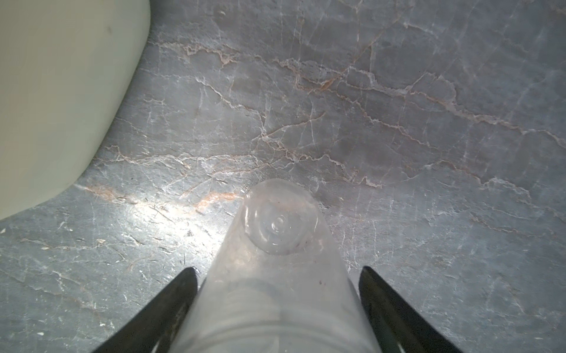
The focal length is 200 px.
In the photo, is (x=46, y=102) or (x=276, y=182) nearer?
(x=46, y=102)

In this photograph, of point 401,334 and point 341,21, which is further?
point 341,21

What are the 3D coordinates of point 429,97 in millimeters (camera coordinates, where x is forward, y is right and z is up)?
(136, 104, 47)

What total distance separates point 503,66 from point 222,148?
7.81 inches

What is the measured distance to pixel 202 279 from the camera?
0.548ft

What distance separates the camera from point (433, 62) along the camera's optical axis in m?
0.131

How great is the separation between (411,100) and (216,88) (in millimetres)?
134

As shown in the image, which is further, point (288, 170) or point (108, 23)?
point (288, 170)

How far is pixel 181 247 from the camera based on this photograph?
6.32 inches

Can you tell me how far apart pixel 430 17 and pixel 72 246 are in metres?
0.306

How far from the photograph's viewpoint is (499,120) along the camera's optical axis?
0.139 meters

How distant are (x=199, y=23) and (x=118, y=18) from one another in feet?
0.140

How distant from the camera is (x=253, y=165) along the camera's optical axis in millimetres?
146

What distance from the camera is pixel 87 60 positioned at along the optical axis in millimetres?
97

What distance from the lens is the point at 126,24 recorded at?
0.355 ft

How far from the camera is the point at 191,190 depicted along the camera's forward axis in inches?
5.91

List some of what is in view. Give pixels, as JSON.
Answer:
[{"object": "empty jar", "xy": [276, 244]}]

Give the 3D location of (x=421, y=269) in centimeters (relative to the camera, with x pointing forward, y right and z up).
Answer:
(16.5, 12.0, -7.6)
